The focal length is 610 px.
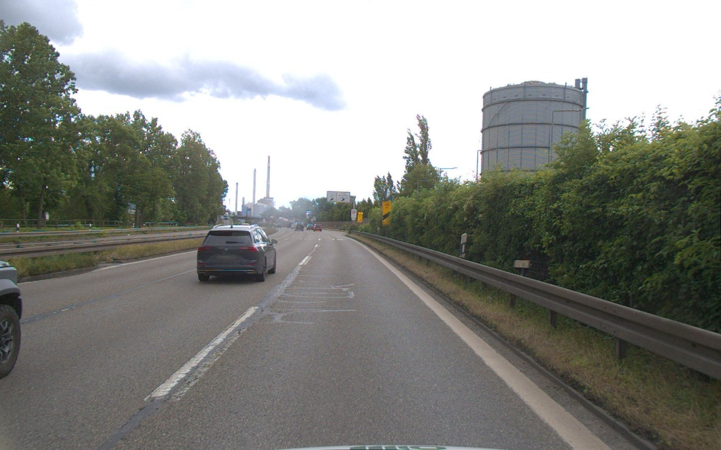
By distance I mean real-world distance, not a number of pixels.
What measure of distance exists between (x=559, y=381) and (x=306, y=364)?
2.64 meters

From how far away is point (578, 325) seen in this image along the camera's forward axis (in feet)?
27.0

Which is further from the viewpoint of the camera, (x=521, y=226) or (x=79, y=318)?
(x=521, y=226)

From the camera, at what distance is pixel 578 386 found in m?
5.60

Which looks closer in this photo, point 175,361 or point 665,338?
point 665,338

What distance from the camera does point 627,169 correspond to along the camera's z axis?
24.1ft

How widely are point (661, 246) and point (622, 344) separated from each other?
1098 mm

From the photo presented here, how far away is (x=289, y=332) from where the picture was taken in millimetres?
8601

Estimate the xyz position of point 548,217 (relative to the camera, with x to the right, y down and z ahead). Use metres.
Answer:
(2.98, -0.06, 9.90)

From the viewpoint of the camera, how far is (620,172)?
24.6 ft

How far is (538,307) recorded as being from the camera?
890 cm

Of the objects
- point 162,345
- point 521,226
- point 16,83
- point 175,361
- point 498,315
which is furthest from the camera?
point 16,83

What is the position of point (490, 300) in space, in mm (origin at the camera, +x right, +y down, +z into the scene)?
(2237, 1353, 10895)

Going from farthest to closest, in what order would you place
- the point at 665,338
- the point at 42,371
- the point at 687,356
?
1. the point at 42,371
2. the point at 665,338
3. the point at 687,356

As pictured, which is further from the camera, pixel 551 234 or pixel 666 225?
pixel 551 234

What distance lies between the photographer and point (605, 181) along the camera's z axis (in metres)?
7.87

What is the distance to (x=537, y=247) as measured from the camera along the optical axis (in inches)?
428

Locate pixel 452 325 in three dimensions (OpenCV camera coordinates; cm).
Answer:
(133, 154, 937)

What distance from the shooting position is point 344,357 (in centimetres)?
695

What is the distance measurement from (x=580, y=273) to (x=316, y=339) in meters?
3.96

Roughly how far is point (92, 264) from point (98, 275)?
2.33m

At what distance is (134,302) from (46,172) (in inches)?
1794

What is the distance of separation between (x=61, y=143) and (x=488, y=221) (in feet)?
156
